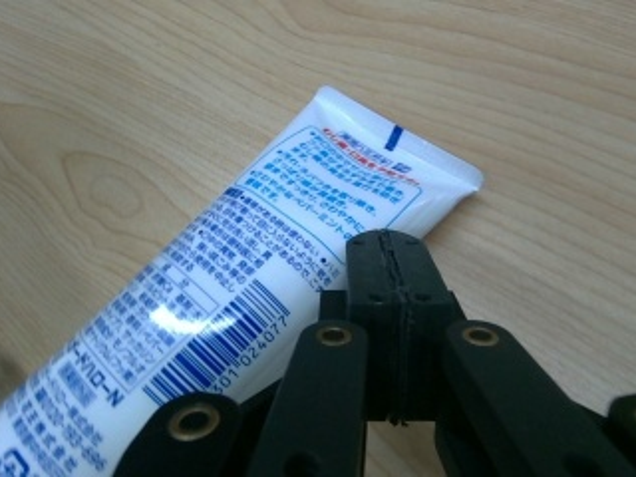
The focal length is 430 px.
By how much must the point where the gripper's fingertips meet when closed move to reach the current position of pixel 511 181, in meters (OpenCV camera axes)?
(0.041, -0.023, 0.012)

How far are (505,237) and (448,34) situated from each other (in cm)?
8.1

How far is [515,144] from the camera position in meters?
0.128

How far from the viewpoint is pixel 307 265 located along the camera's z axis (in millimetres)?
88

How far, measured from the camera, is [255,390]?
0.267 feet

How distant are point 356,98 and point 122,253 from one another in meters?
0.093

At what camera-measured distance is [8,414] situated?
9.4cm

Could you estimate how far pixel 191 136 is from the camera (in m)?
0.158

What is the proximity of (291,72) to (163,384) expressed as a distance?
11.8 cm

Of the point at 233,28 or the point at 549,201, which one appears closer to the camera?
the point at 549,201

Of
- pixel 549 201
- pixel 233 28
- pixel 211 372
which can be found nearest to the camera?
pixel 211 372

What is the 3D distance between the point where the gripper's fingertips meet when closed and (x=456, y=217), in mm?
29

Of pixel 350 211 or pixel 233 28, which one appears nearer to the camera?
pixel 350 211

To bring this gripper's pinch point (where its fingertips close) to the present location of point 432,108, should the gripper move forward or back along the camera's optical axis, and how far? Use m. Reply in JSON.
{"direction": "forward", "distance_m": 0.029}

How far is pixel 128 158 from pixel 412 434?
132 millimetres

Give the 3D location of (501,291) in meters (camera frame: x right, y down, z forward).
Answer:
(0.049, 0.014, 0.111)

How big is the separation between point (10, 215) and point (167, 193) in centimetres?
6.0

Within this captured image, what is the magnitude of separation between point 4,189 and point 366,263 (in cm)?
15.2

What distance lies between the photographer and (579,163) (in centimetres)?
12.1

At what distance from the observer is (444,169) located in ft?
0.332

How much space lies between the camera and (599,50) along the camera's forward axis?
0.135m

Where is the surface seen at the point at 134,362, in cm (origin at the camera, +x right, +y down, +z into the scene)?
(-3.8, 2.6, 9.2)

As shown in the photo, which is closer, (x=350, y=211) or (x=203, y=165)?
(x=350, y=211)

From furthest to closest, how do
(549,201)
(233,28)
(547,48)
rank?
(233,28) → (547,48) → (549,201)

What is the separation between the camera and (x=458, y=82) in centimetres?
14.3

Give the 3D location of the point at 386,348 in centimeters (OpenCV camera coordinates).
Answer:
(1.2, 1.9, 7.3)

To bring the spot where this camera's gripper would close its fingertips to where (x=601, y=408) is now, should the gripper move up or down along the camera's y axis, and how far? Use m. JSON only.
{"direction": "down", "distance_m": 0.033}
